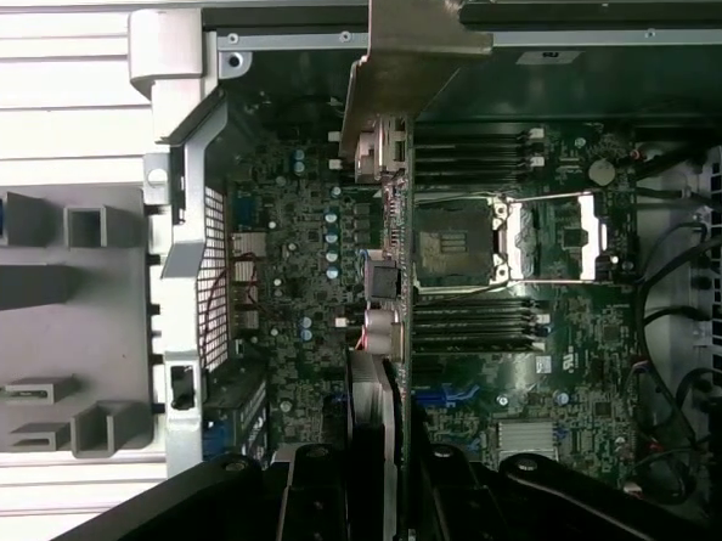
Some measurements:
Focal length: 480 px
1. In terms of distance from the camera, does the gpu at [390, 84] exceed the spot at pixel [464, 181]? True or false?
false
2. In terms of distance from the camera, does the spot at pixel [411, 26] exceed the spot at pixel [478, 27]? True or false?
false
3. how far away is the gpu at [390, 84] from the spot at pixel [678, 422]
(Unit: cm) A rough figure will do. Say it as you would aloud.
thirty-seven centimetres
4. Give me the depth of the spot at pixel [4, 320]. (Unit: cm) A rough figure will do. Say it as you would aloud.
thirty-seven centimetres
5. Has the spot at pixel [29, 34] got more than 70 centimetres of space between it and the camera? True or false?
false
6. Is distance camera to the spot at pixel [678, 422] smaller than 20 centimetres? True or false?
false
